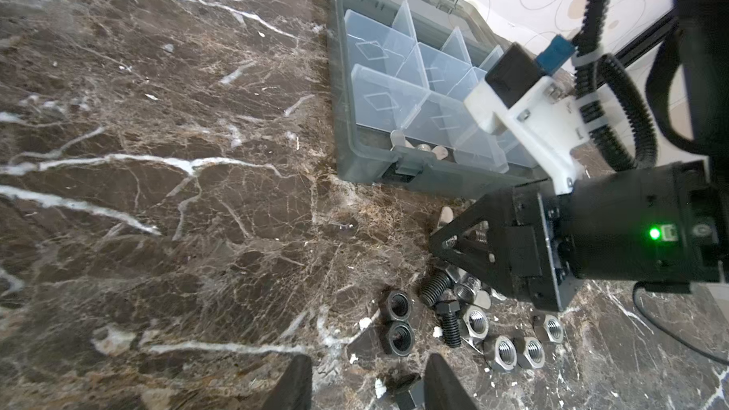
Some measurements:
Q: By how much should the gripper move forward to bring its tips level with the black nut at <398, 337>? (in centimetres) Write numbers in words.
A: Eight centimetres.
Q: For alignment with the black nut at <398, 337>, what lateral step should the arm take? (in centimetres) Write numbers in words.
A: Two centimetres to the right.
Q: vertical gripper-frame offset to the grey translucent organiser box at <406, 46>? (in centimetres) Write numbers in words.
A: Eleven centimetres up.
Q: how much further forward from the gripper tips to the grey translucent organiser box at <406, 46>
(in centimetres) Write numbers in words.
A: Twenty-five centimetres.
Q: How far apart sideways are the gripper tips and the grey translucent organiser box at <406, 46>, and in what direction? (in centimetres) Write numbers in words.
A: Four centimetres to the right.
